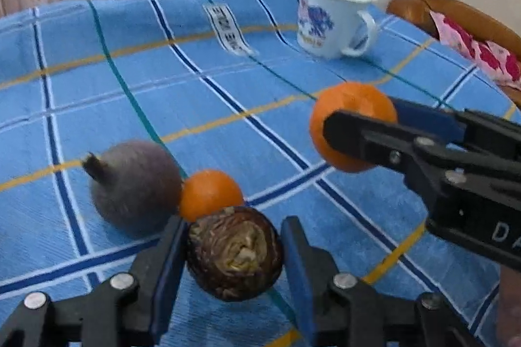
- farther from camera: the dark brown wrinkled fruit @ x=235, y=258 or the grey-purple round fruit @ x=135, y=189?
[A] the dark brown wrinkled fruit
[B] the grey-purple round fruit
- B
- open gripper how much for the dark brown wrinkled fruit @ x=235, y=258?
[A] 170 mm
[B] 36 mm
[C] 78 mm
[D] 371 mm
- B
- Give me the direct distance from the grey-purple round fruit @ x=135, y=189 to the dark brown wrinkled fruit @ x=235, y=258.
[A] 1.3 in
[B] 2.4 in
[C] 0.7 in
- B
